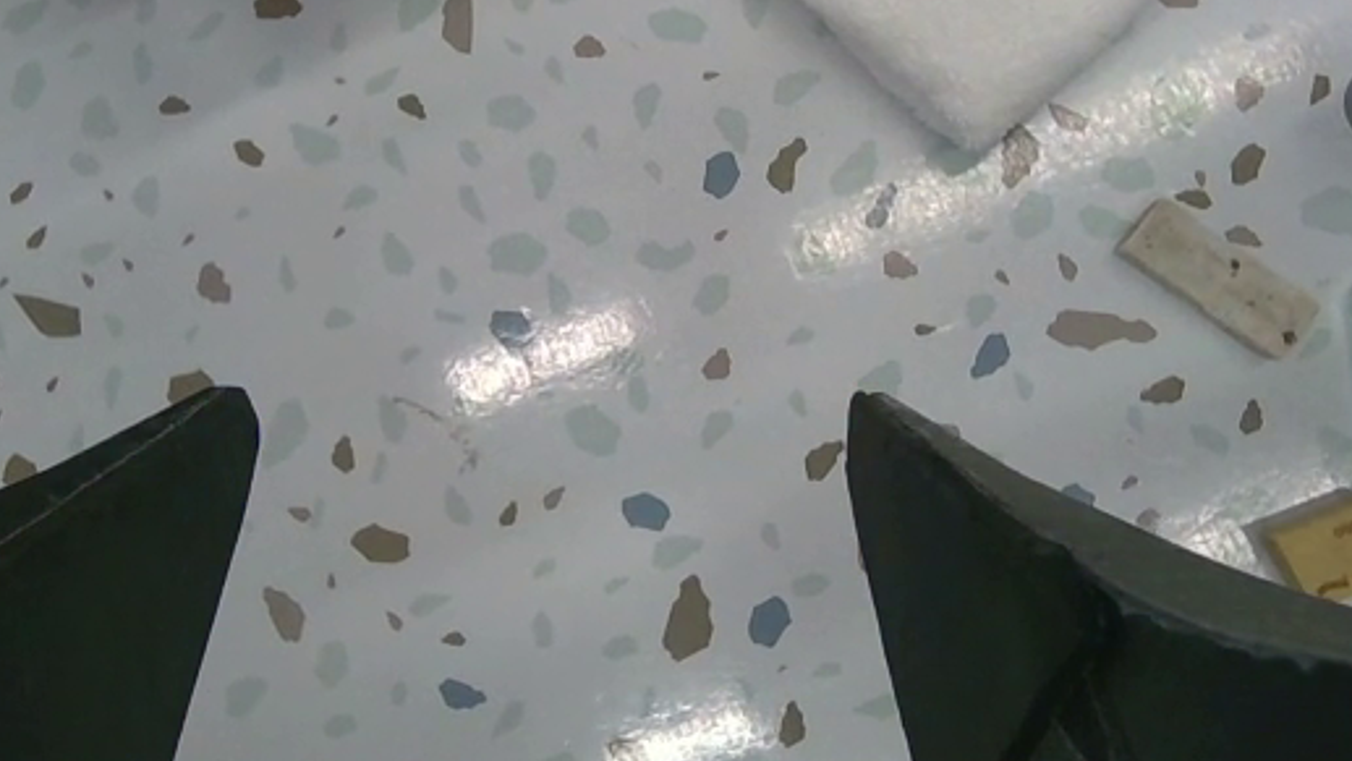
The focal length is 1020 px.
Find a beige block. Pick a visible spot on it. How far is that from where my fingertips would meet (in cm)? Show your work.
Where the fingertips would meet: at (546, 407), depth ≈ 14.8 cm
Beige block: at (1219, 275), depth ≈ 30.1 cm
Ahead = object depth - fingertip depth = 30.1 - 14.8 = 15.3 cm
Right of the fingertips ≈ 19.2 cm
Down from the fingertips ≈ -1.3 cm
Distance = sqrt(ahead^2 + right^2 + down^2) = sqrt(15.3^2 + 19.2^2 + (-1.3)^2) = 24.6 cm
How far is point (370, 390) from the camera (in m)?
0.357
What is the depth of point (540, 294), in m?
0.351
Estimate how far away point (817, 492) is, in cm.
32.4
